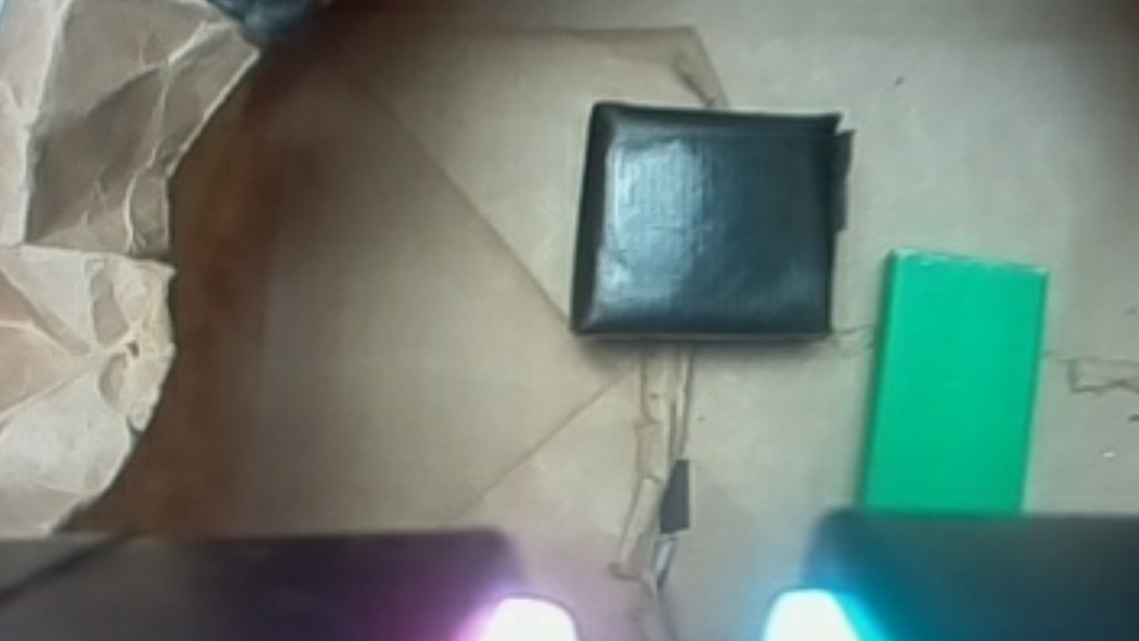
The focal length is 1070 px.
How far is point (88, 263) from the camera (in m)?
0.13
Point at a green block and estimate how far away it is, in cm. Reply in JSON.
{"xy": [962, 338], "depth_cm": 19.6}
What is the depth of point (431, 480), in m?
0.22
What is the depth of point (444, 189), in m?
0.23
